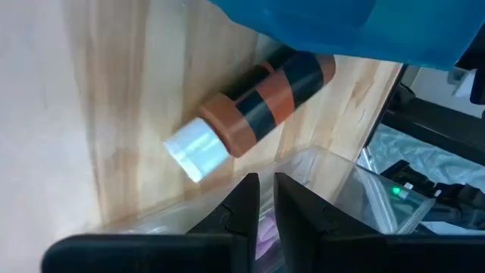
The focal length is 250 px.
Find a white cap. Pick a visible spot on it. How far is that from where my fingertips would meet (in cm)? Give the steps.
Where the fingertips would meet: at (267, 182), depth ≈ 11.0 cm
White cap: at (195, 148), depth ≈ 11.6 cm
Forward = object depth - fingertip depth = 11.6 - 11.0 = 0.6 cm
Right of the fingertips ≈ -3.3 cm
Down from the fingertips ≈ -1.5 cm
Total distance = √(forward² + right² + down²) = √(0.6² + (-3.3)² + (-1.5)²) = 3.7 cm
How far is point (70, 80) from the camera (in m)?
0.089
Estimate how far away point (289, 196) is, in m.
0.082
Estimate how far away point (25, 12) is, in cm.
7.3
